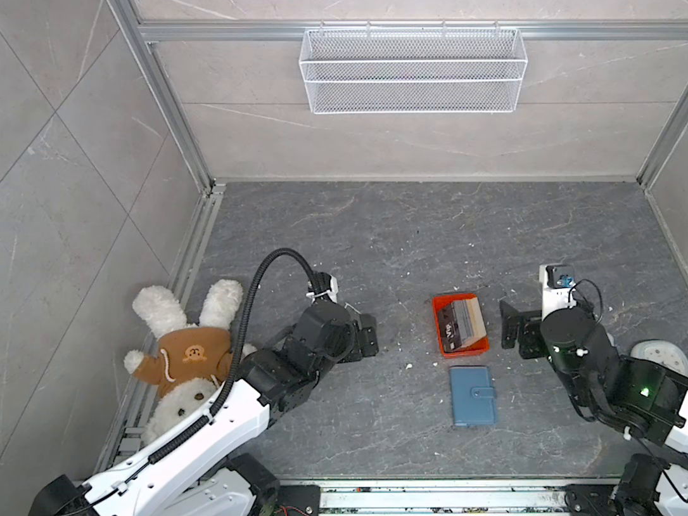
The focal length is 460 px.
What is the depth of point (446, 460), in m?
0.801
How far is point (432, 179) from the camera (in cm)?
125.6
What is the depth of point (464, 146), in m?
1.190
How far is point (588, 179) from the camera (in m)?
1.260
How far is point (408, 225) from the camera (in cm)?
113.9
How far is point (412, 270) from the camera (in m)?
1.058
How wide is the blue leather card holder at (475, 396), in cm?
8.7
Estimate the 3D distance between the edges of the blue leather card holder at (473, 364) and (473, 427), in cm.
11.4
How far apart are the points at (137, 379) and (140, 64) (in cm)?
63.1
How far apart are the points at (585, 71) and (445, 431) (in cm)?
81.0
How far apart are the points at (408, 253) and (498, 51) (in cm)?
48.4
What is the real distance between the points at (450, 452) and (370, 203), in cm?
61.0
